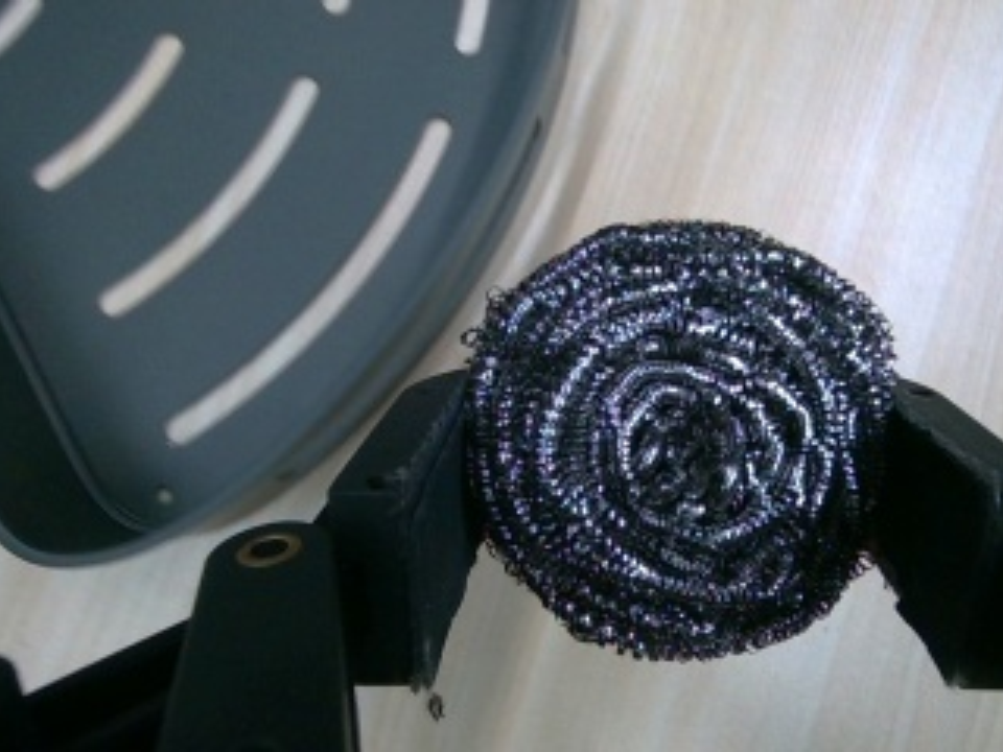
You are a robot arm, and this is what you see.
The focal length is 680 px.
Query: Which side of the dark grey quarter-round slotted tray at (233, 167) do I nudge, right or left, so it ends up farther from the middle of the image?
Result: Right
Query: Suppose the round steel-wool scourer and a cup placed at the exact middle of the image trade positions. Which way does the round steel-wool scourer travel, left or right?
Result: Left
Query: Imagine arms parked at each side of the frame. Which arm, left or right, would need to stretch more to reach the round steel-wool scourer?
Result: Left
